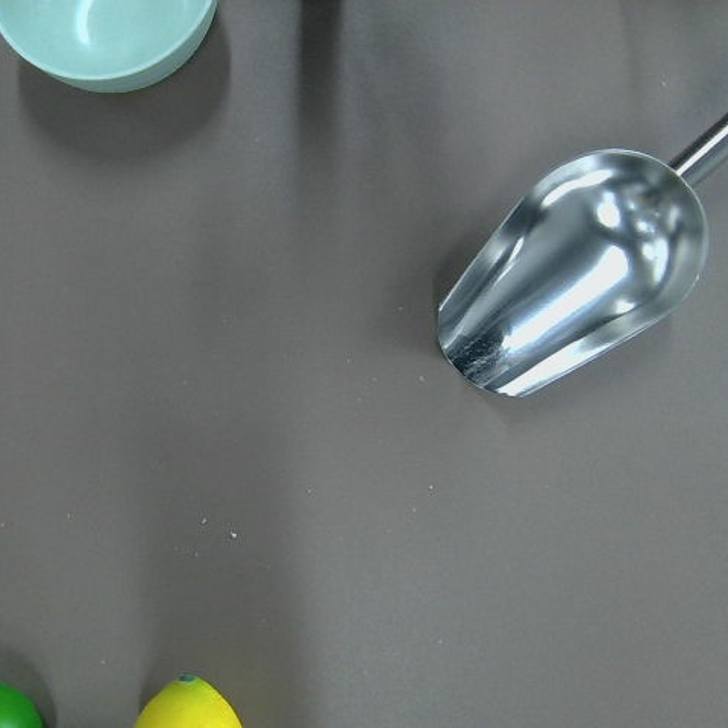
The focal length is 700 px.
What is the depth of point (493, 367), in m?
0.391
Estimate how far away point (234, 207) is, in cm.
42.4
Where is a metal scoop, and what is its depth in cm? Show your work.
Location: (596, 254)
Edges: (572, 161), (662, 315)
Apparent size = √((662 − 572)² + (315 − 161)²) = 178 px
Real size ≈ 9.6 cm
Depth = focal length × real size / apparent size = 700 × 9.6 / 178 = 37.8 cm
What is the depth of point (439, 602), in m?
0.393
